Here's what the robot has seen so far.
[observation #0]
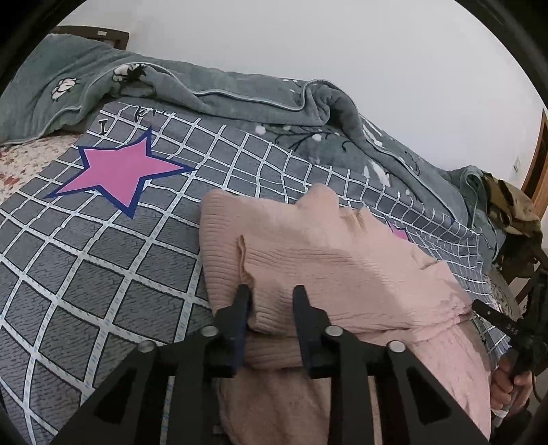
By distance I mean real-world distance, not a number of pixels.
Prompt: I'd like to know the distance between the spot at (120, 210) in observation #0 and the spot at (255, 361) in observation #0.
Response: ~164 mm

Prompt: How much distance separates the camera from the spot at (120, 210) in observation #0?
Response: ~151 mm

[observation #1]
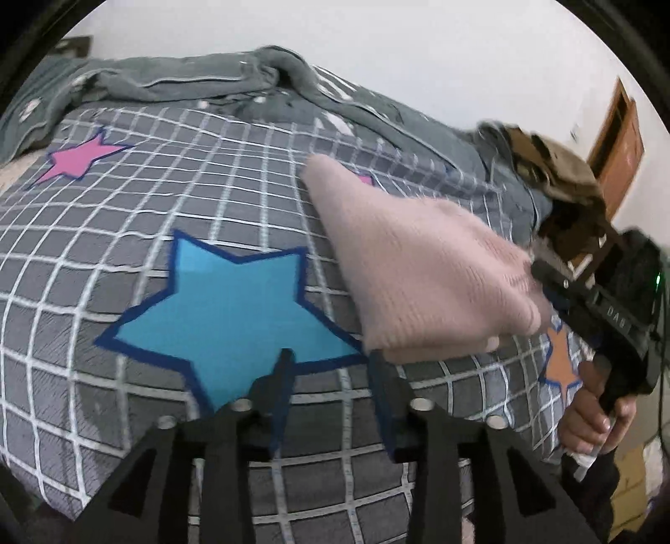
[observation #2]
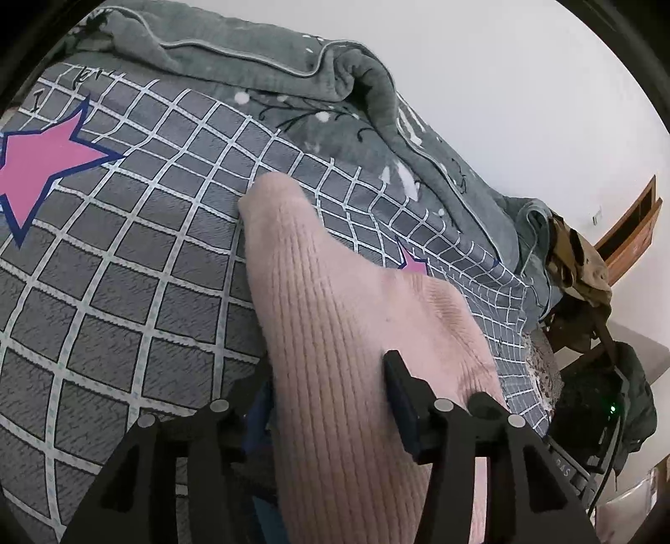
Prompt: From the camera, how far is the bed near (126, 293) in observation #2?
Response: ~111 mm

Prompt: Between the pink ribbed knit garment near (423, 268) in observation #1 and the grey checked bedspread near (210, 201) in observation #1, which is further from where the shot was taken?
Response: the grey checked bedspread

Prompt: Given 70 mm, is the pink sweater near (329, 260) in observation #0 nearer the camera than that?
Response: no

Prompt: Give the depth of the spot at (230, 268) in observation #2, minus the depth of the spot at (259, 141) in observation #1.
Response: -220 mm

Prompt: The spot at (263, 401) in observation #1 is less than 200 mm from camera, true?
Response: yes

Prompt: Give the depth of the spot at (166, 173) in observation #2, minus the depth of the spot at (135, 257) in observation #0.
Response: 47 mm

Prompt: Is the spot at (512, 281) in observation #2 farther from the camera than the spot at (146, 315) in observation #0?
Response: yes

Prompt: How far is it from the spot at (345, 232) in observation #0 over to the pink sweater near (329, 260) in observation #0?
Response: ~105 mm

